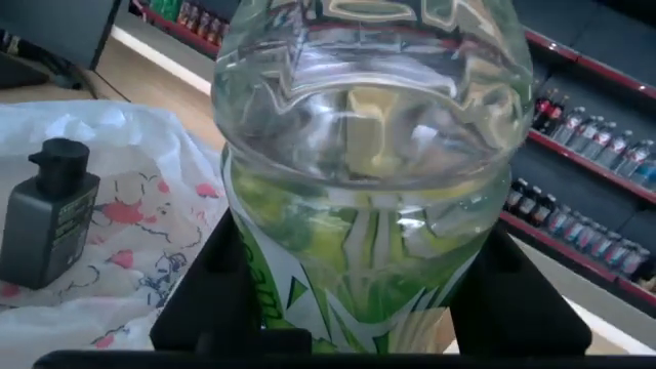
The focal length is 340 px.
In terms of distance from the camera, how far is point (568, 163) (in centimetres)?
170.0

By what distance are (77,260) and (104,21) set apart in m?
0.395

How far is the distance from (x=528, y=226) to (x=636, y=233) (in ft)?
1.873

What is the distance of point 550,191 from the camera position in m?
1.770

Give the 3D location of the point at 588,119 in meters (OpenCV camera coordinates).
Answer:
(1.255, -0.309, 1.602)

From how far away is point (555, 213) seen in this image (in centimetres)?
177.8

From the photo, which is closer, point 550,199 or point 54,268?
point 54,268

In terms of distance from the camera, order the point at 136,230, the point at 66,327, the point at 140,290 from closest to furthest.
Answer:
the point at 66,327
the point at 140,290
the point at 136,230

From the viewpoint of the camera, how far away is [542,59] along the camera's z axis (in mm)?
1665

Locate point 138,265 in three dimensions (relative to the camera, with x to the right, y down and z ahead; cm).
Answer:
(-20.8, 9.1, 36.7)

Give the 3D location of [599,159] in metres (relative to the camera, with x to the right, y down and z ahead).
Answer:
(1.314, -0.118, 1.614)

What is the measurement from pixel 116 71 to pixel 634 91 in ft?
6.692

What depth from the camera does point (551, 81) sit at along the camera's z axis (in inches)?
65.76

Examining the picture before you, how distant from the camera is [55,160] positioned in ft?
0.882

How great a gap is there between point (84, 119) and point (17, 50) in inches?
23.15

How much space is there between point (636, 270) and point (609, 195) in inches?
16.27

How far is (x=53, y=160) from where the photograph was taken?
26.9 centimetres

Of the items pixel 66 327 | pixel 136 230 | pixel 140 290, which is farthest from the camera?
pixel 136 230

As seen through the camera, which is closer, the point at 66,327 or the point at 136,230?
the point at 66,327

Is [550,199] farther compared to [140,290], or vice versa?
[550,199]

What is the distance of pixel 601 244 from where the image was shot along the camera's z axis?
173.2 cm

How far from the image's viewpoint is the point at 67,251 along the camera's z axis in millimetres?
317

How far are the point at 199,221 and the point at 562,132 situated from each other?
1.843 m
